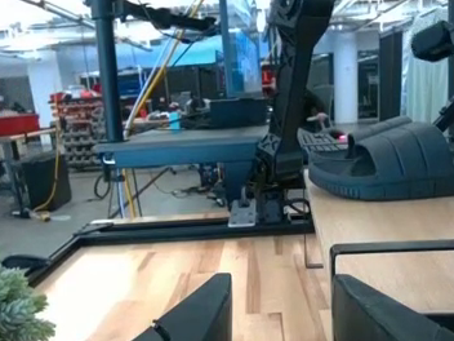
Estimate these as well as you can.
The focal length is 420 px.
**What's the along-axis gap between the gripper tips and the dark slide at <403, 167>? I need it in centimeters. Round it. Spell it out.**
thirty centimetres

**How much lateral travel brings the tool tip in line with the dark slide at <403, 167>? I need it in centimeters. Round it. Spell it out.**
right fourteen centimetres

